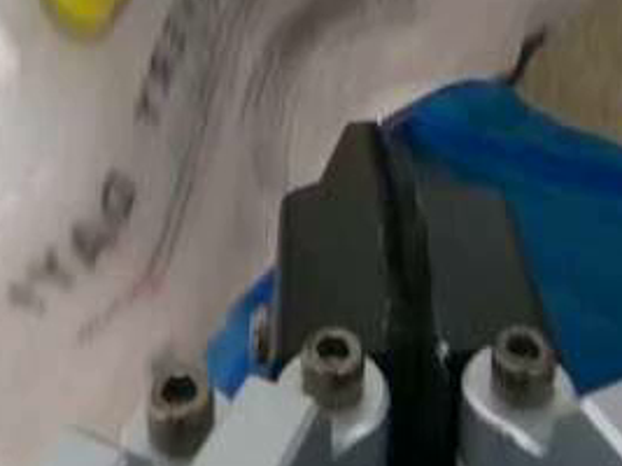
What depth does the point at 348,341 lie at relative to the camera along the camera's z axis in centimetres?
9.3

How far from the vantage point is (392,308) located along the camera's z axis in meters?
0.102

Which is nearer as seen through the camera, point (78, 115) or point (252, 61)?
point (78, 115)

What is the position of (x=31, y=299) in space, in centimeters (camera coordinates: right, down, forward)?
(-9.5, 1.7, 25.9)

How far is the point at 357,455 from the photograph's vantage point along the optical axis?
9.0 centimetres

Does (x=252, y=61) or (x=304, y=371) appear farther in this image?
(x=252, y=61)

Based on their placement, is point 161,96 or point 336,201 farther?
point 161,96

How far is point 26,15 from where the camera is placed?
22.4 centimetres

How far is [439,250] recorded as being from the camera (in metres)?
0.110

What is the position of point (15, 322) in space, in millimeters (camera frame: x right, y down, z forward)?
(-101, 23, 259)

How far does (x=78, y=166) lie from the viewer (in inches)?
9.82

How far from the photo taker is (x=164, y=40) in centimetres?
28.3

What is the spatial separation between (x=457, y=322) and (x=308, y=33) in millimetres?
282

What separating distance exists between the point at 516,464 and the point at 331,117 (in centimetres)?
31.8

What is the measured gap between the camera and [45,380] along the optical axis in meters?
0.276

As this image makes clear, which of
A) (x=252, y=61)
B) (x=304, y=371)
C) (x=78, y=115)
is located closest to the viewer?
(x=304, y=371)

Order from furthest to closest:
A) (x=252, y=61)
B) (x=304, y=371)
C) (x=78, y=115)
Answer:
(x=252, y=61), (x=78, y=115), (x=304, y=371)

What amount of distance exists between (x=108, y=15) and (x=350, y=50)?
6.28 inches

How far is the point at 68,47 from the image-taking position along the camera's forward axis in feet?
0.771

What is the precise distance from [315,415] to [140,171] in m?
0.202

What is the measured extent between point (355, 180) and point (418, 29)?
0.258 m

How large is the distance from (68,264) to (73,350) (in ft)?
0.096

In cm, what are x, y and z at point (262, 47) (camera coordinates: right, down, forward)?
(-2.3, -6.4, 35.1)
